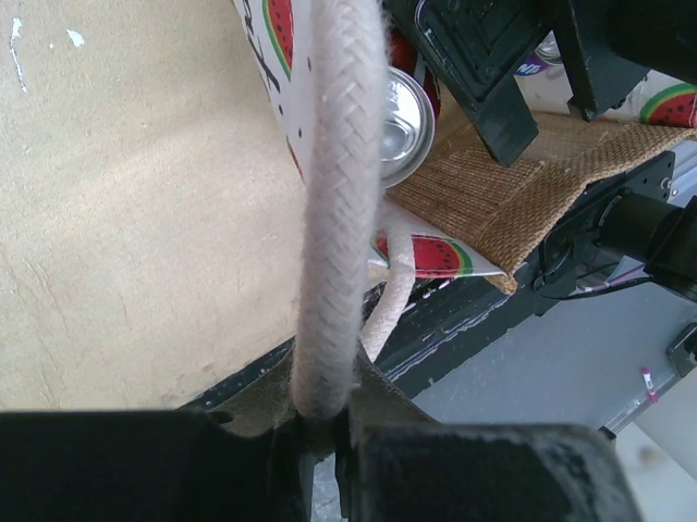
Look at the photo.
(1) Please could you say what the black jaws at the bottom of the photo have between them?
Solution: A braided white rope is between the black jaws.
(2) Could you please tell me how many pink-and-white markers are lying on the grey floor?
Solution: There is one pink-and-white marker on the floor.
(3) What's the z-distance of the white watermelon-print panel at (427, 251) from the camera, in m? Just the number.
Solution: 0.184
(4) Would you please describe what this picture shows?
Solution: A gripper holds the braided white rope handle of a watermelon-print bag with cans in it, beside a beige surface, while another black robotic gripper is near the bag's burlap-like material.
